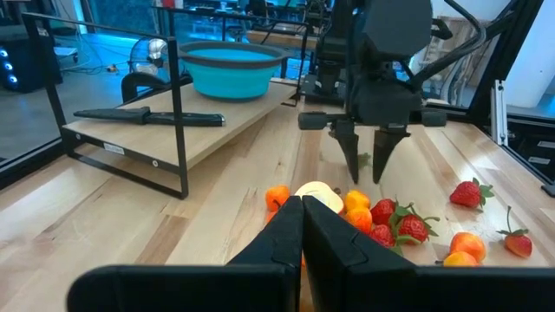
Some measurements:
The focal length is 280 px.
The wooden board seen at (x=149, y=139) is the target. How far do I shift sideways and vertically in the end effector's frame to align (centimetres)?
Left: 18.2 centimetres and down: 4.7 centimetres.
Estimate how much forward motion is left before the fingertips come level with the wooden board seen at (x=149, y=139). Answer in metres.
0.258 metres.
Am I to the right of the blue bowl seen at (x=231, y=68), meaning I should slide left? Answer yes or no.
Yes.
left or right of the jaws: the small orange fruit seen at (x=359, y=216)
Right.
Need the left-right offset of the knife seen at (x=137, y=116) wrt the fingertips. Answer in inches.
Left: 8.4 inches.
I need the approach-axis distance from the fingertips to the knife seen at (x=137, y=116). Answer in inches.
11.8 inches.
